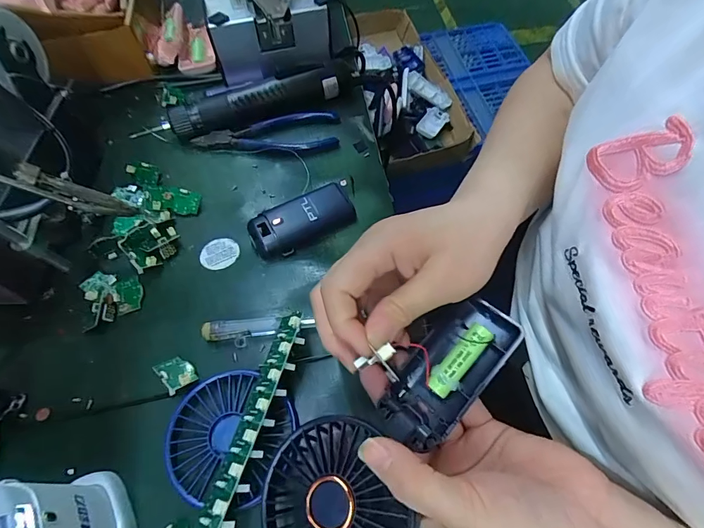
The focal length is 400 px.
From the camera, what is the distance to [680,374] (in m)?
0.183

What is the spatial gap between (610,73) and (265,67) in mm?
340

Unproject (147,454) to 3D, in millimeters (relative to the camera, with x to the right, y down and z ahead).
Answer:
(-143, 133, 276)

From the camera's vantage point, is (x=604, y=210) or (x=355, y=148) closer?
(x=604, y=210)

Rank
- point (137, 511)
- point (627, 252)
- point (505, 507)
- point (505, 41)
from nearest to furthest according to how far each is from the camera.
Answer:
point (505, 507), point (627, 252), point (137, 511), point (505, 41)

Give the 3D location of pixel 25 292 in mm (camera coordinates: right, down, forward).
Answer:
(-265, 23, 321)

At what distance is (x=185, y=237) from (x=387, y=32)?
91.2cm

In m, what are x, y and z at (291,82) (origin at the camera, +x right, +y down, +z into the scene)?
(-0.063, -0.191, 0.417)

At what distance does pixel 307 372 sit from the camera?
0.982ft

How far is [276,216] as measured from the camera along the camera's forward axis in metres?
0.347

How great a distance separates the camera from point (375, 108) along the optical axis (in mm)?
870

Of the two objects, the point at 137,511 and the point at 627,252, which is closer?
the point at 627,252

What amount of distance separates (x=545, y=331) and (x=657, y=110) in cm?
16.6

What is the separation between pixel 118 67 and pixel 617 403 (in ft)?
1.818

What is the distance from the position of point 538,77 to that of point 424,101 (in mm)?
566

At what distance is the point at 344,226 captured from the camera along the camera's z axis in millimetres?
362

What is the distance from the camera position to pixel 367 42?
98.7 centimetres

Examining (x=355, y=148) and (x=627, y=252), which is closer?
(x=627, y=252)

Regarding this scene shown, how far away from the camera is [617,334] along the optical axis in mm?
209

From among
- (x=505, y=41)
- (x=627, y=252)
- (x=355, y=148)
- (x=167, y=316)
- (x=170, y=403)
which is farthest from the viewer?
(x=505, y=41)

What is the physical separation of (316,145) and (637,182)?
285mm

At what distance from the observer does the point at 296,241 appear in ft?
1.140

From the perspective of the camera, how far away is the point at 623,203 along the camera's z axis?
0.210 m
